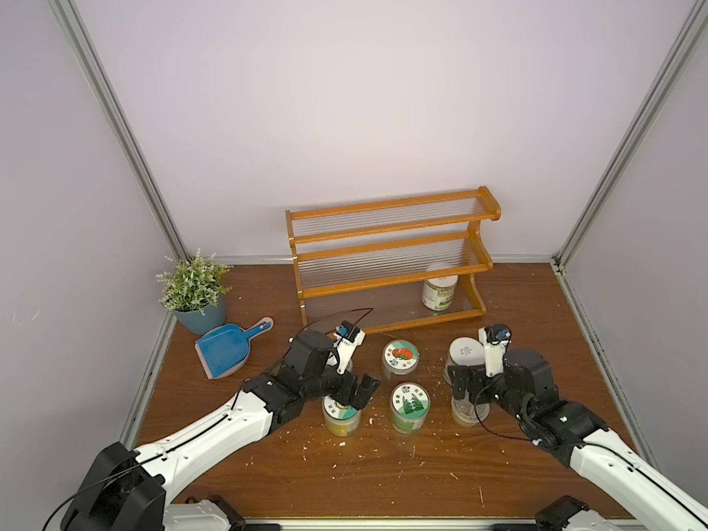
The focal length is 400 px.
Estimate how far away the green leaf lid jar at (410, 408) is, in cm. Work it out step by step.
Endpoints: (410, 382), (410, 434)
True size ~ 11.2 cm
Apparent size = 434 - 382 = 52 px
Depth = focal length * true size / apparent size = 400 * 11.2 / 52 = 86.2 cm
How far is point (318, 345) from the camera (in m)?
0.643
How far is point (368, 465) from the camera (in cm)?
85.1
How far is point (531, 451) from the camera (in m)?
0.864
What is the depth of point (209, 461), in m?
0.501
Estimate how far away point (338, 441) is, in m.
0.879
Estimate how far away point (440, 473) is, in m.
0.836
